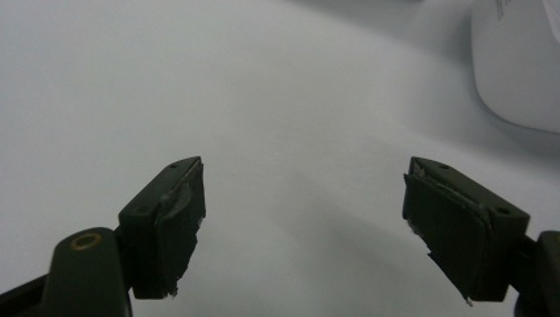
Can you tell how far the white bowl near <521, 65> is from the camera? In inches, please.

5.0

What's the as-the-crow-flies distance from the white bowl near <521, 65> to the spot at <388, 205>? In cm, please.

8.6

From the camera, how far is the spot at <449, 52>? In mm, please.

175

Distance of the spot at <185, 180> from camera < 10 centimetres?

Yes.

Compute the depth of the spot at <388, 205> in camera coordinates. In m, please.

0.140

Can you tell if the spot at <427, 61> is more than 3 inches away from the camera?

Yes.

